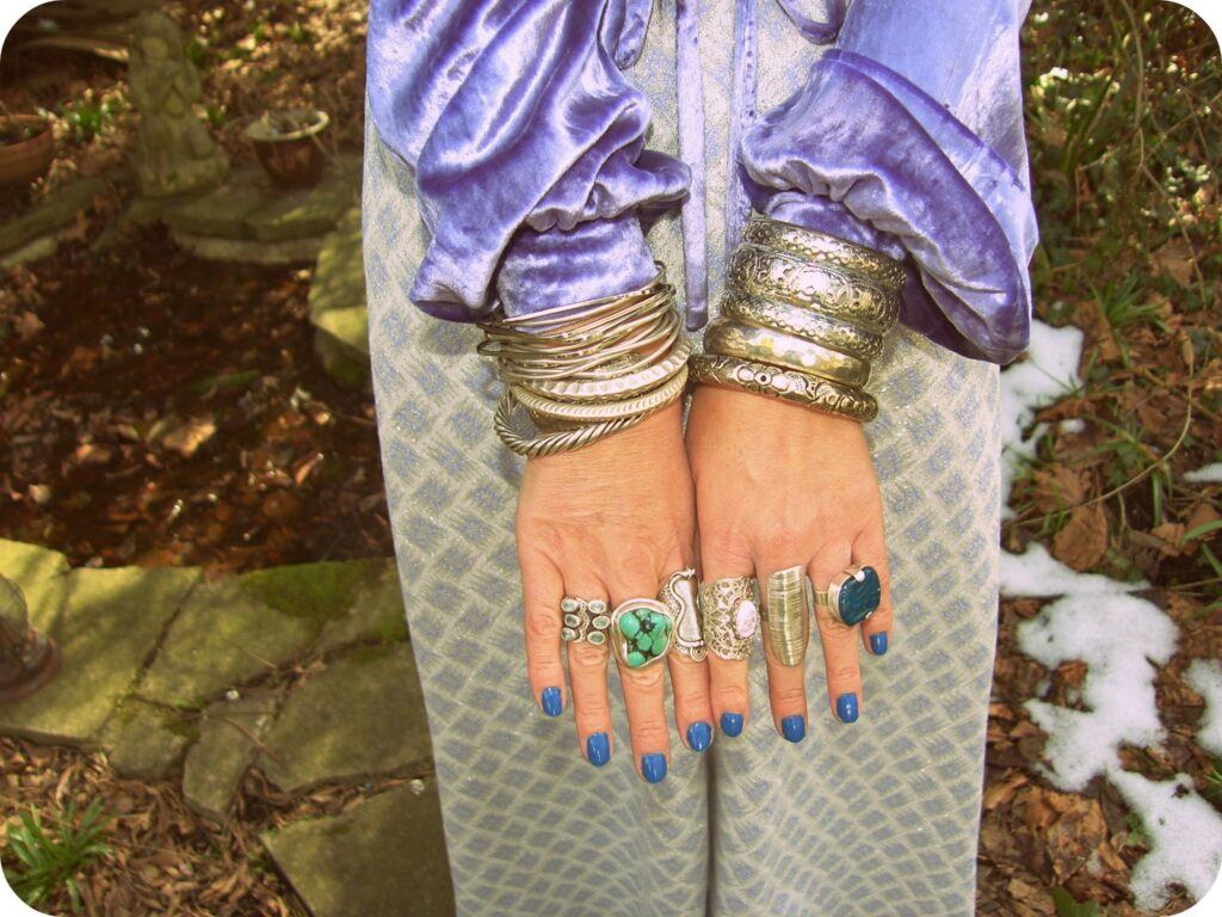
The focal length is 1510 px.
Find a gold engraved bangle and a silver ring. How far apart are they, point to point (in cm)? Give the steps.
Gold engraved bangle: pixel (783, 386), depth ≈ 60.5 cm
Silver ring: pixel (788, 614), depth ≈ 61.4 cm
Gap across the image ≈ 9.3 cm
Depth gap = 61.4 - 60.5 = 0.9 cm
Distance = √(gap across the image² + depth gap²) = √(9.3² + 0.9²) = 9.3 cm
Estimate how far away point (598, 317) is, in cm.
59.2
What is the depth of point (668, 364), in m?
0.607
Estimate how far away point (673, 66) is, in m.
0.619
